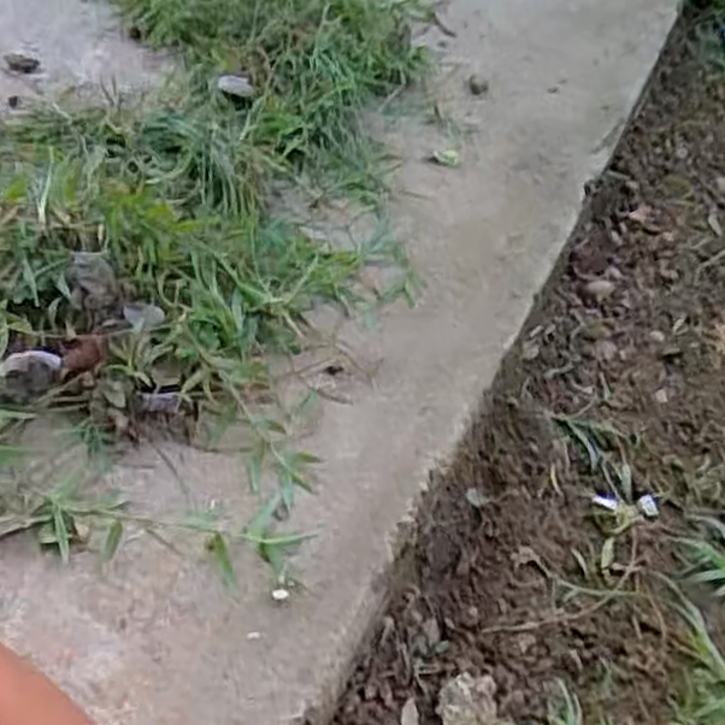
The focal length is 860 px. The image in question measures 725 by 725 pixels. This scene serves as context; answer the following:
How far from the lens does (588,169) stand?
100.8cm

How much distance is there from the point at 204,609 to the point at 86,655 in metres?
0.078

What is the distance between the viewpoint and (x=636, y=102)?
1.196 meters

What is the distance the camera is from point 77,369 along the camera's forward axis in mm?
677

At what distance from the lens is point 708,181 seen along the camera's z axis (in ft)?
3.817

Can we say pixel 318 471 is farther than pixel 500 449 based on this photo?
No

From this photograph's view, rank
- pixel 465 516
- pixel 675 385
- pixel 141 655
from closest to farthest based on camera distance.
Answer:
1. pixel 141 655
2. pixel 465 516
3. pixel 675 385

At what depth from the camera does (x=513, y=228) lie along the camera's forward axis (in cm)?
91.8

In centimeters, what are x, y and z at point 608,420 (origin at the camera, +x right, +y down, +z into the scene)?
(23.5, 5.5, 83.0)

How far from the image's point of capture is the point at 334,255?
2.778ft

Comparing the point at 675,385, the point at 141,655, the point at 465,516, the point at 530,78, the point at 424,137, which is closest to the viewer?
the point at 141,655

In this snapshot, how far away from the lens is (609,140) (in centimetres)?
109.1

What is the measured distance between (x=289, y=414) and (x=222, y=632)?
7.52 inches

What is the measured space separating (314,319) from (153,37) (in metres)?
0.578

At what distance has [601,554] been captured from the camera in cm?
72.2

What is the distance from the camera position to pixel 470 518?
73.0cm

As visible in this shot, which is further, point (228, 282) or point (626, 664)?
point (228, 282)

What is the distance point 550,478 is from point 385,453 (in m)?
0.168

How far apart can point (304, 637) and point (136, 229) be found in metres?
0.375

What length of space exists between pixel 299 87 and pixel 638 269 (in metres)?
0.458

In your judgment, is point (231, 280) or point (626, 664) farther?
point (231, 280)

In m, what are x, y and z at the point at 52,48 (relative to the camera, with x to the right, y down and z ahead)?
(-0.416, -0.421, 1.116)

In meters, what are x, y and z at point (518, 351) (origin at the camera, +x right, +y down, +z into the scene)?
(0.156, -0.012, 0.864)
